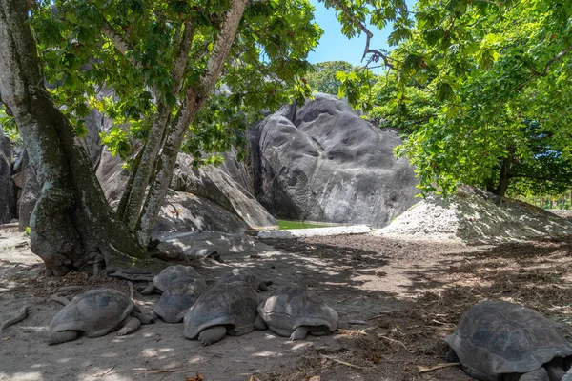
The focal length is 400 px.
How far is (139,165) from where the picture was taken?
7.01 metres

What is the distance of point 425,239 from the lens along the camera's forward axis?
42.4ft

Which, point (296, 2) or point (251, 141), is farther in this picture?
point (251, 141)

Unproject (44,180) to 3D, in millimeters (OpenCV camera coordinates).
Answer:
(-3831, -159, 6305)

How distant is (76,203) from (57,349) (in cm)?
315

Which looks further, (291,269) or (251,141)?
(251,141)

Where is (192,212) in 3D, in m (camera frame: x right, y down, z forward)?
(-2.95, 0.70, 12.49)

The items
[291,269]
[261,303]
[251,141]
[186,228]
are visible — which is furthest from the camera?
[251,141]

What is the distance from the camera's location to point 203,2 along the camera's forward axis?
6691mm

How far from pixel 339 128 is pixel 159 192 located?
60.6 feet

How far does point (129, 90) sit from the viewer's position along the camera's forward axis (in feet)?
29.3

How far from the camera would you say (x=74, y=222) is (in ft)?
21.6

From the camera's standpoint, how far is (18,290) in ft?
19.4

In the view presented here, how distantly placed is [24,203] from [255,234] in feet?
24.7

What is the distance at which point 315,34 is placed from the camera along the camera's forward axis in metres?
7.79

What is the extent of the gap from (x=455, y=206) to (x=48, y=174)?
40.4ft

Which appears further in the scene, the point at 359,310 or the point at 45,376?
the point at 359,310

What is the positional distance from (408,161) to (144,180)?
15.4 m

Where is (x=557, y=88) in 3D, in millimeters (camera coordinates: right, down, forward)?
(5450, -2059, 7992)

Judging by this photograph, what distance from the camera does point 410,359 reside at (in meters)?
3.49

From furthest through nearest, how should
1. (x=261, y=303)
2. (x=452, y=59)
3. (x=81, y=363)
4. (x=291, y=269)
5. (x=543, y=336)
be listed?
(x=291, y=269), (x=452, y=59), (x=261, y=303), (x=81, y=363), (x=543, y=336)

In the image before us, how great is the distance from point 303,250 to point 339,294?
4421 millimetres

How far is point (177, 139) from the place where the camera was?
6945 mm
